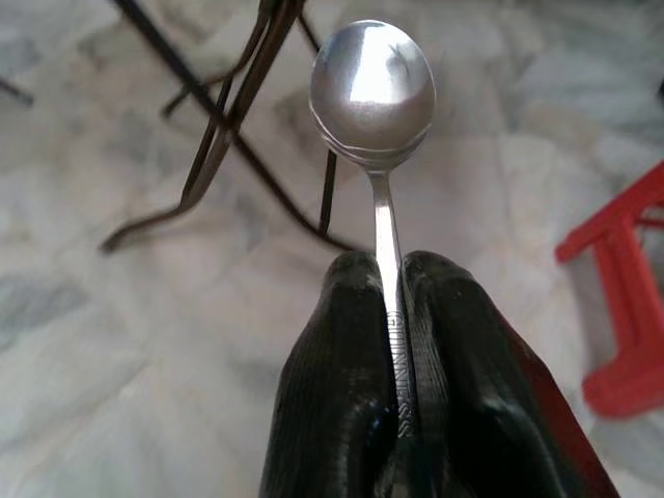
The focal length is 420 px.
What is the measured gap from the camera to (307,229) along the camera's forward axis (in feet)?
2.211

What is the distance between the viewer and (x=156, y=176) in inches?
36.32

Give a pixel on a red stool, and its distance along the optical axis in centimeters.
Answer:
(623, 301), 68.5 centimeters

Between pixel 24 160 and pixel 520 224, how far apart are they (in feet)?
3.619

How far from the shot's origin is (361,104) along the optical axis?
0.125 meters

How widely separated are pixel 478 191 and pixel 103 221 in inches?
31.42

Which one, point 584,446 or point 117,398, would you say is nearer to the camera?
point 584,446

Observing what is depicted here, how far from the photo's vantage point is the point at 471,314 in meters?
0.065

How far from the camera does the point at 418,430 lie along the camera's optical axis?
6.5cm

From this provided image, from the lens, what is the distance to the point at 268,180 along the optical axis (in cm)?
59.2

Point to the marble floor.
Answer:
[114,342]

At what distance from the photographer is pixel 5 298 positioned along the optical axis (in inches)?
30.75

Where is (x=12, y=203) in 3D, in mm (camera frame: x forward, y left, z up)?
(879, 673, 83)

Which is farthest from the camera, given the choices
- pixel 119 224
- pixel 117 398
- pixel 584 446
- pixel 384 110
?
pixel 119 224

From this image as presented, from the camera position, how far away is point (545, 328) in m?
0.771

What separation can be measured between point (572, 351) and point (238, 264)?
2.090 ft

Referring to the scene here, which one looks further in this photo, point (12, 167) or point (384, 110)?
point (12, 167)

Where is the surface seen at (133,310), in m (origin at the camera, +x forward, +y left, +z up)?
(0.771, 0.367, -0.125)

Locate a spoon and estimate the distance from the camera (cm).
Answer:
[376,88], 12.5 cm
